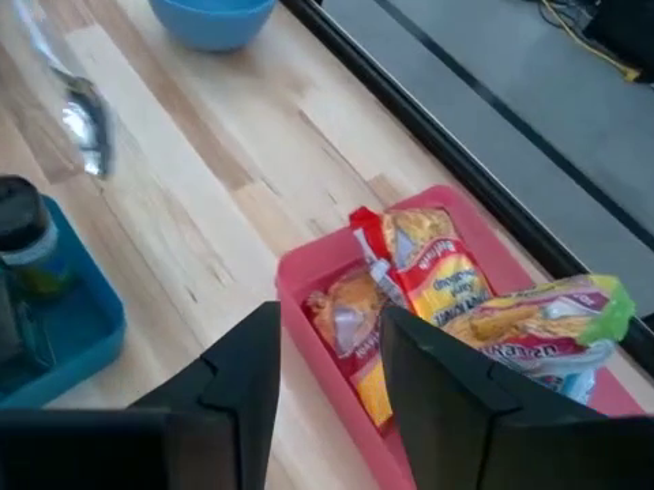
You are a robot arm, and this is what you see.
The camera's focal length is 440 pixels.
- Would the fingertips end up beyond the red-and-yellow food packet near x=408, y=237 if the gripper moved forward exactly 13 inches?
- yes
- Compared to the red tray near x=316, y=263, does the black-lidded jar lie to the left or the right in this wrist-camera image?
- left
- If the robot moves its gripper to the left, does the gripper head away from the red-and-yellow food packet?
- yes
